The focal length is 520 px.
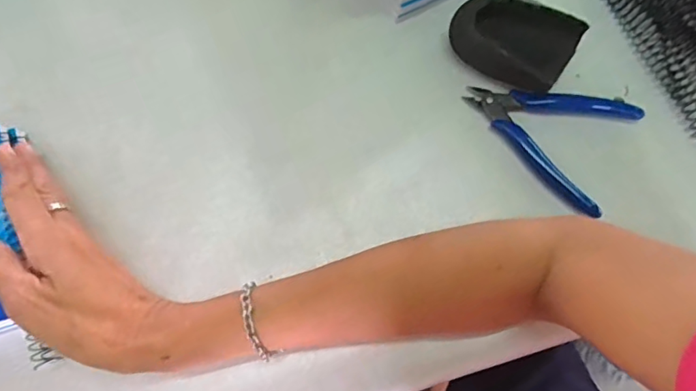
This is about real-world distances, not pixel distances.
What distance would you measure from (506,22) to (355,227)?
7.06 inches

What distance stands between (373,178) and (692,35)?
26.1 centimetres

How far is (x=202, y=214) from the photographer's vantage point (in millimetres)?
367

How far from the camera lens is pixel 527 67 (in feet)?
1.189

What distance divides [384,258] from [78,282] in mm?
167

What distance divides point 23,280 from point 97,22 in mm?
218

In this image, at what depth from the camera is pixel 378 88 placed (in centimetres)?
38.5

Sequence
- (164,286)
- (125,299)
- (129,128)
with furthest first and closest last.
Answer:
1. (129,128)
2. (164,286)
3. (125,299)

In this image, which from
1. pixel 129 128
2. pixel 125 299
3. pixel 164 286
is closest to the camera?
pixel 125 299

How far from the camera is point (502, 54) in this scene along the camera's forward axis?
36.4 cm

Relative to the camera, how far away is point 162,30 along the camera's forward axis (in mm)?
406

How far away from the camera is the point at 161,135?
1.259 feet

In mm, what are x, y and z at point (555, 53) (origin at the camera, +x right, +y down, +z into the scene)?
(149, -102, 369)

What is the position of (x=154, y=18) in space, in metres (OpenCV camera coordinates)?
(-0.145, -0.133, 0.409)

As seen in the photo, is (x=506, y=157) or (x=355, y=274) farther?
(x=506, y=157)

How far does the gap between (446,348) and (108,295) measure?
206 mm

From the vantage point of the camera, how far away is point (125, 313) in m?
0.289

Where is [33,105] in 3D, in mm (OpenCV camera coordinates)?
(-225, -64, 392)

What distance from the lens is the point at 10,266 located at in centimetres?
29.1

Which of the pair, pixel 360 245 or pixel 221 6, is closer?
pixel 360 245

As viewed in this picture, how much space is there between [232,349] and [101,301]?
7.4 centimetres

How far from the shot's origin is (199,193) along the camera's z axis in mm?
372

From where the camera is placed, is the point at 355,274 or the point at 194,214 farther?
the point at 194,214
